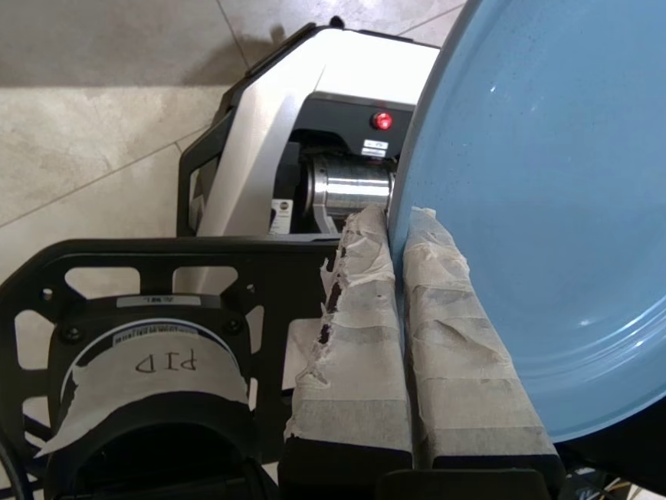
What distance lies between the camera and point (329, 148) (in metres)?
0.817

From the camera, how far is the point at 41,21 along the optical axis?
2.585 feet

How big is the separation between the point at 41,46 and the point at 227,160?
380mm

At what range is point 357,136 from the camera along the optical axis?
77.0 centimetres

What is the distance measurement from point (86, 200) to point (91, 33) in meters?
0.283

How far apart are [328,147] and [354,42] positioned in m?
0.173

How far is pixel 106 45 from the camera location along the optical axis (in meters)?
0.826

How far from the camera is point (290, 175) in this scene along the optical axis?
77.7cm

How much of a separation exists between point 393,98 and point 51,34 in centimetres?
54.7

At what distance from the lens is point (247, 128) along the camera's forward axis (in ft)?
2.275

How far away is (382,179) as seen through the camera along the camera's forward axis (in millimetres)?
818

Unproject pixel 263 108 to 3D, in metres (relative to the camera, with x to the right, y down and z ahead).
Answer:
(-0.095, -0.193, 0.688)

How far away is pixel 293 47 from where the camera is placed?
26.76 inches

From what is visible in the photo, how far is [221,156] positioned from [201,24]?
29.4 cm

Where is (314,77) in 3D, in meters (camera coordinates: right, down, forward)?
(-0.025, -0.239, 0.696)

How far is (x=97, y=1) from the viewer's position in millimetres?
800

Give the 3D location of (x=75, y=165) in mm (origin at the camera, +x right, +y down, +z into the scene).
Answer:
(-448, -147, 883)

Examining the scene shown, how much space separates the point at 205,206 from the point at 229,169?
0.070 meters
